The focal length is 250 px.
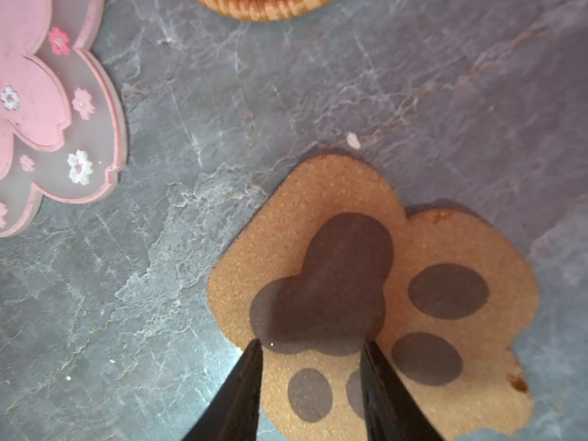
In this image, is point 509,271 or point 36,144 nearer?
point 509,271

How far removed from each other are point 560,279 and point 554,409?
4.9 centimetres

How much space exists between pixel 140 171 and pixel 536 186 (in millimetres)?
150

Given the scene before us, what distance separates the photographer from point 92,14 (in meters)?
0.100

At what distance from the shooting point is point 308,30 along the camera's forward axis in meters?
0.083

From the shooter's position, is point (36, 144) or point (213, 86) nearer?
point (213, 86)

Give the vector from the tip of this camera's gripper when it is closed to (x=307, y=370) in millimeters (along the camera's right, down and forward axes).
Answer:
(2, 11, 10)

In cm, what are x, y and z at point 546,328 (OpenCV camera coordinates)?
(8.9, 3.6, 8.3)

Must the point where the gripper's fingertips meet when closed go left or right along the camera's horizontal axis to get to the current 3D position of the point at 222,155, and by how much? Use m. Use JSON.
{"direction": "left", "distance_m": 0.033}

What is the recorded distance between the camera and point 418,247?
0.082 meters

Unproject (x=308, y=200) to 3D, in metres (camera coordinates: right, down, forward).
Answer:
(0.006, -0.007, 0.089)

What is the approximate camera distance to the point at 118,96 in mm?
107

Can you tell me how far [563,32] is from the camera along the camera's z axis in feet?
0.215

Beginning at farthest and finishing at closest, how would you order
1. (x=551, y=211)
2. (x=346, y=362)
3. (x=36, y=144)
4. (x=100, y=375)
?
(x=100, y=375) > (x=36, y=144) > (x=346, y=362) > (x=551, y=211)

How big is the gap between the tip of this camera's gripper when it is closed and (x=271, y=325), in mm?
18

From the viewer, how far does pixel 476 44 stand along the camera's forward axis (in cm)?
7.1

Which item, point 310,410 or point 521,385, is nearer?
point 521,385

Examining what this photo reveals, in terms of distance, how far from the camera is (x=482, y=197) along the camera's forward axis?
0.080m

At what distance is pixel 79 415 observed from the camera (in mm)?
159

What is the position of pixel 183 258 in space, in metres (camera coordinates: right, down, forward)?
(-0.050, 0.016, 0.116)

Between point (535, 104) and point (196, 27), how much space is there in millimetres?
118

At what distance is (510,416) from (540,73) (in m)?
0.109

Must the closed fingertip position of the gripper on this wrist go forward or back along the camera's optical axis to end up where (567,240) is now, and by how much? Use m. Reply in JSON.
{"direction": "back", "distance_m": 0.020}

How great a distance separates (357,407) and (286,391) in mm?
31

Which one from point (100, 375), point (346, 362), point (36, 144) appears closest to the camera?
point (346, 362)

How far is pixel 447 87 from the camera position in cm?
7.6

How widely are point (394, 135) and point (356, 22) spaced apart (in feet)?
0.120
